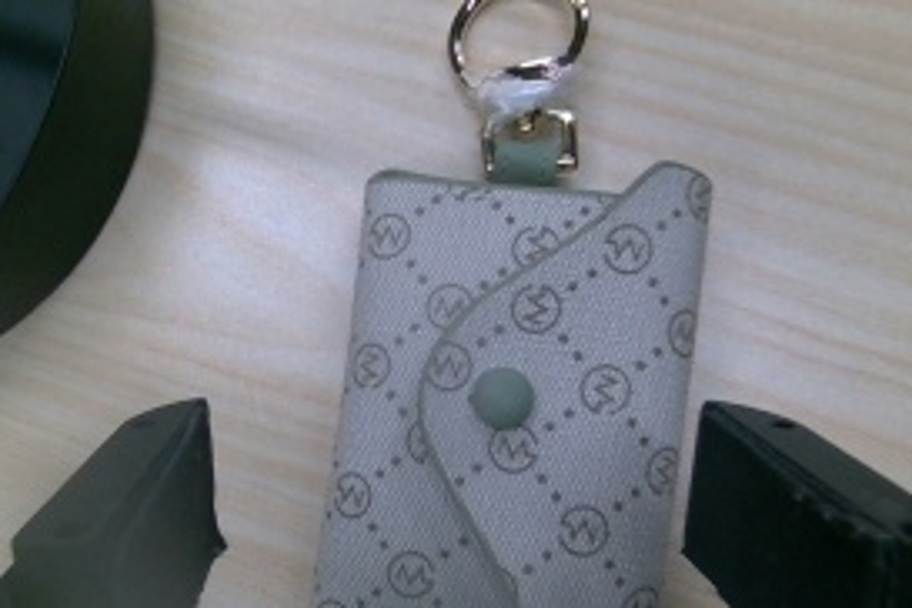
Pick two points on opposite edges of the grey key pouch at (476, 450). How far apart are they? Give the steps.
Real size: about 6.1 cm
Endpoints: (338, 431), (676, 478)
Size in pixels = sqrt((676 - 338)^2 + (478 - 431)^2) = 341 px
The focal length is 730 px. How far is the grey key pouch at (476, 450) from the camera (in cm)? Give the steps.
Distance = focal length * real size / size in pixels = 730 * 6.1 / 341 = 13.1 cm
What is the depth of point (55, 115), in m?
0.13
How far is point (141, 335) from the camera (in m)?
0.16
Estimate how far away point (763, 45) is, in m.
0.14
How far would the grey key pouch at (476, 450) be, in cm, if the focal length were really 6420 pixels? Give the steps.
Distance = focal length * real size / size in pixels = 6420 * 6.1 / 341 = 114.8 cm
